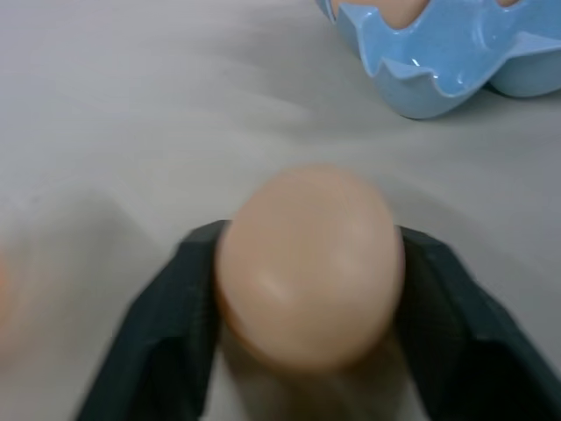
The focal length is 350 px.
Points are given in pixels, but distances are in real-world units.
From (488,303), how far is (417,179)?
0.06 meters

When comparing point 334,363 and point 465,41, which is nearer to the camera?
point 334,363

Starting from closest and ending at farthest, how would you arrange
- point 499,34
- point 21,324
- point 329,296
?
point 329,296, point 21,324, point 499,34

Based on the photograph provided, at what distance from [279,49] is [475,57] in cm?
10.4

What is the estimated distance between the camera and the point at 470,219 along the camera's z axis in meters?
0.10

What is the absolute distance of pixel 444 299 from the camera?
0.06 m

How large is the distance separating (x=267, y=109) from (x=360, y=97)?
0.142ft

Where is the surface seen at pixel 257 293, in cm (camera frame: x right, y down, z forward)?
(-0.5, 1.7, 7.1)

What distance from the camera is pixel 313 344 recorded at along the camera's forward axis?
0.07 metres

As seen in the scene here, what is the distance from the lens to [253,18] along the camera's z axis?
232mm

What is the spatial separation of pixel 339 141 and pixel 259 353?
0.306ft

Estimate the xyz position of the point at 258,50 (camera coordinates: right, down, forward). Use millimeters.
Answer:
(-13, -94, 199)

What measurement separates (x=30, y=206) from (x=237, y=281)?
0.332ft

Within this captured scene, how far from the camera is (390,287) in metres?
0.07

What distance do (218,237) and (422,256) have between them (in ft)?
0.15

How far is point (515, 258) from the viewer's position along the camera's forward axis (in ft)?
0.30

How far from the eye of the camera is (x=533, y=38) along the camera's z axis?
12.8 centimetres

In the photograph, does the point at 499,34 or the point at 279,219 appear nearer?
the point at 279,219

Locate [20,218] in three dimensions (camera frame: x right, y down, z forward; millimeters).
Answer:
(-94, 2, 124)

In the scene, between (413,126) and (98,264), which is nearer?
(98,264)

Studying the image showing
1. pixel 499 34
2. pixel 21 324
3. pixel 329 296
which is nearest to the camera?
pixel 329 296

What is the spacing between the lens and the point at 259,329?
70mm

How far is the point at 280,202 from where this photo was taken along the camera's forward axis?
0.08m
